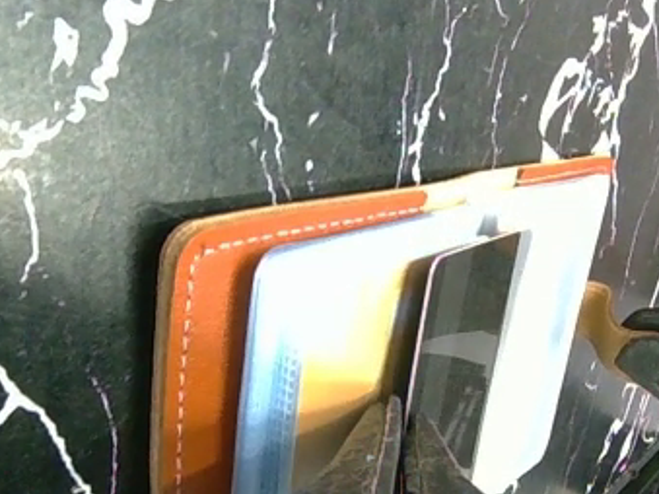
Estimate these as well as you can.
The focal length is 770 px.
What's the distance from my viewpoint to the spot at 269,127? Reply in plain English. Answer: 11.8 centimeters or so.
Tell me if the spot at 535,360 is beyond 30 centimeters from the camera. (yes/no) Answer: No.
Find the depth of the spot at 444,279. Reply in plain English. Answer: The spot at 444,279 sits about 15.1 centimeters away.
distance camera the spot at 570,160
Reply in plain English. Answer: Somewhere near 20.2 centimeters.
For this image, is the spot at 411,131 less than 10 centimeters away from the camera? (yes/no) Answer: No.
